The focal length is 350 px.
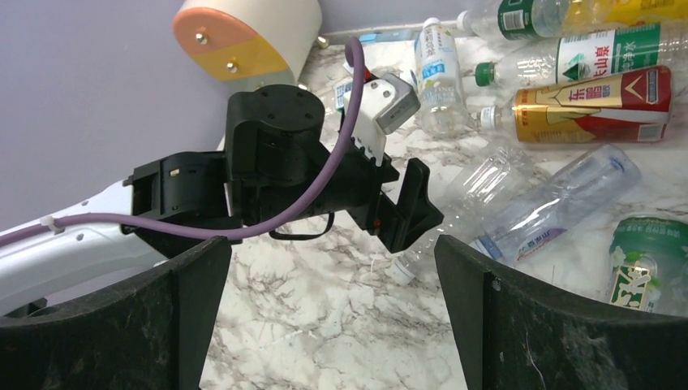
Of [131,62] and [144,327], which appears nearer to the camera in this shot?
[144,327]

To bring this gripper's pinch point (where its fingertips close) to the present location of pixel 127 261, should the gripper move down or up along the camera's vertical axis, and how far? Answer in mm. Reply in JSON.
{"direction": "down", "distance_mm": 34}

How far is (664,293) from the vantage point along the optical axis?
280 millimetres

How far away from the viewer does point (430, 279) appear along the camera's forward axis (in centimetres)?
45.0

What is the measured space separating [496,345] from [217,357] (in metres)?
0.608

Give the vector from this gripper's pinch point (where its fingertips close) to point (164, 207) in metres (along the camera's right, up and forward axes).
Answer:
(-0.130, 0.011, 0.113)

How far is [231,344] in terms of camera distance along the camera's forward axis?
587 mm

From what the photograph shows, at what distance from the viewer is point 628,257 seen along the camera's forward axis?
30.4cm

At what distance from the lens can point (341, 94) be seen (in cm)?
58.4

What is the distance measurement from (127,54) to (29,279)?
60.2 cm

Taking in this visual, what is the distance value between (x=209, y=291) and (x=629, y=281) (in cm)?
33.8

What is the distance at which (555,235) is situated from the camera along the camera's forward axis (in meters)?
0.392

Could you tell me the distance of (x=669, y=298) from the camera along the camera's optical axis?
10.96 inches

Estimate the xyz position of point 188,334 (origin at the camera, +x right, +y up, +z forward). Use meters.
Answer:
(-0.049, -0.042, 0.108)

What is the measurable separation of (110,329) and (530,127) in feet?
1.441

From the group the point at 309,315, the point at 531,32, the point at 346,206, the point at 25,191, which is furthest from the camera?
the point at 25,191

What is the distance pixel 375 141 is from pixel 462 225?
0.681ft

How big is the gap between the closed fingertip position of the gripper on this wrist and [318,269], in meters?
0.414

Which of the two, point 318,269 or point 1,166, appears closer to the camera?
point 318,269

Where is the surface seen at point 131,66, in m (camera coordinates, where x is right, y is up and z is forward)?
(-0.447, 0.273, 0.724)

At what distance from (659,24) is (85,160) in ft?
3.029

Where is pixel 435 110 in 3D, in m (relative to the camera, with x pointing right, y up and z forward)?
(0.120, 0.117, 0.476)

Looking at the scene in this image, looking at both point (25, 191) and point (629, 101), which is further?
point (25, 191)

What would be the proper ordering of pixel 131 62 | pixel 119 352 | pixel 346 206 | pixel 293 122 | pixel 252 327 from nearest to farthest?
pixel 119 352
pixel 293 122
pixel 346 206
pixel 252 327
pixel 131 62

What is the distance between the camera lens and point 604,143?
38.9cm

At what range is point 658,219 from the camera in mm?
300

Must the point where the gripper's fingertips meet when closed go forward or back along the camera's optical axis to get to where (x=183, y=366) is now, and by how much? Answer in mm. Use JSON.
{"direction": "back", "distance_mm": 44}
